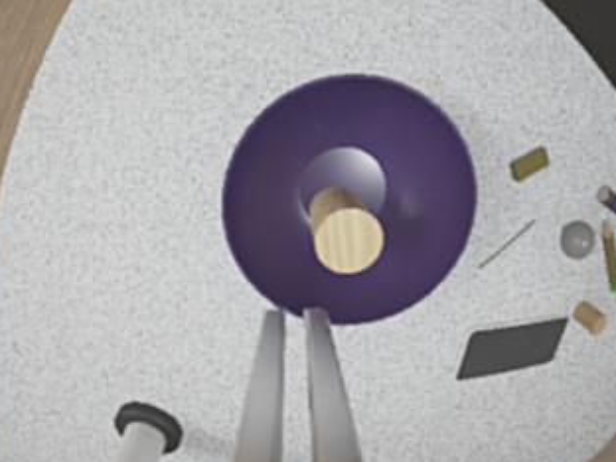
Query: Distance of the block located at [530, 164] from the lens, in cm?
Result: Around 28.5 cm.
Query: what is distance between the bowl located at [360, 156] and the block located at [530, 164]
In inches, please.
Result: I get 6.6 in.
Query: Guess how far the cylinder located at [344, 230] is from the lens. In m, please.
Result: Approximately 0.227 m.
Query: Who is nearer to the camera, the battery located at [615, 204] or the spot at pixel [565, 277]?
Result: The battery located at [615, 204] is the nearer one.
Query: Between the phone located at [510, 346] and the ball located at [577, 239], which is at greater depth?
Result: It's the phone.
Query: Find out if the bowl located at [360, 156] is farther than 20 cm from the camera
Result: yes
